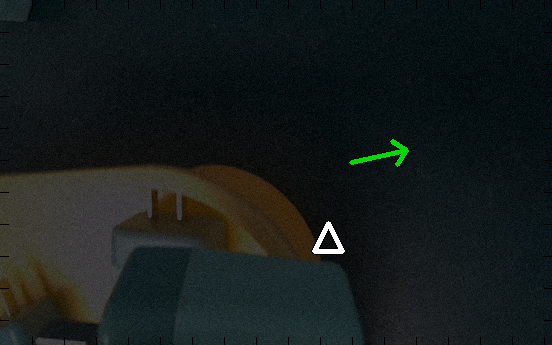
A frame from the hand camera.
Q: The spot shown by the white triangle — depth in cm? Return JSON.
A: {"value_cm": 19.5}
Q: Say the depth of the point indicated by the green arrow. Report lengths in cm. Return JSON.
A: {"value_cm": 18.4}
